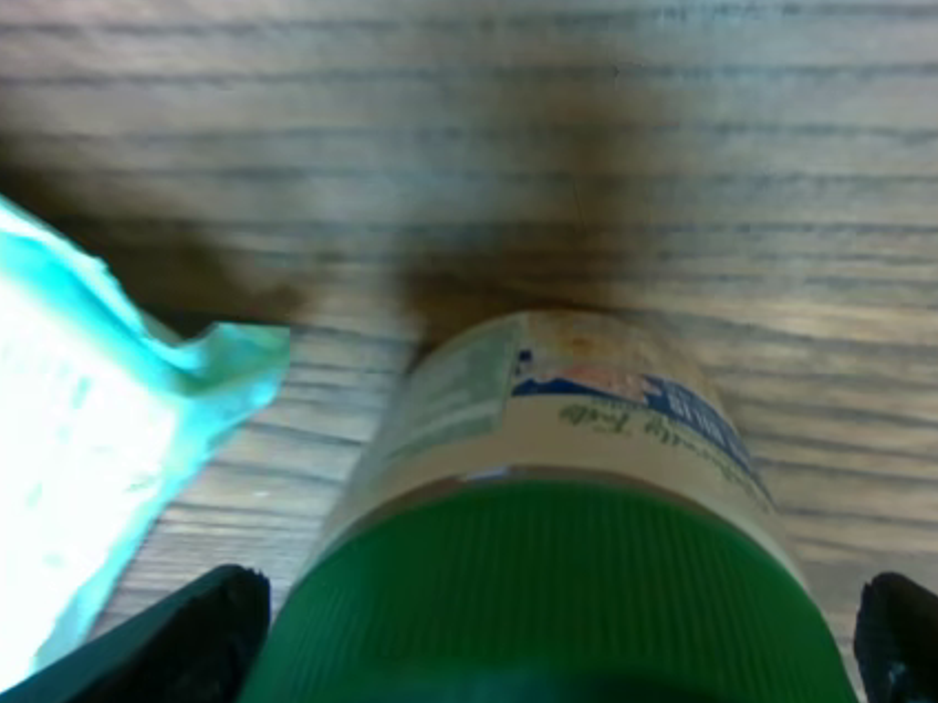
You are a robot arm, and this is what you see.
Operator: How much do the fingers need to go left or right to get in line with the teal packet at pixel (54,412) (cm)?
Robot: Probably 7.5 cm left.
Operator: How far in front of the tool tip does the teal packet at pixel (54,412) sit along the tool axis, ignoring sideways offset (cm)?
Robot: 1.8 cm more.
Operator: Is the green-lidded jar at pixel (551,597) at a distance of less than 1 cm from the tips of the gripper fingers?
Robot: Nope.
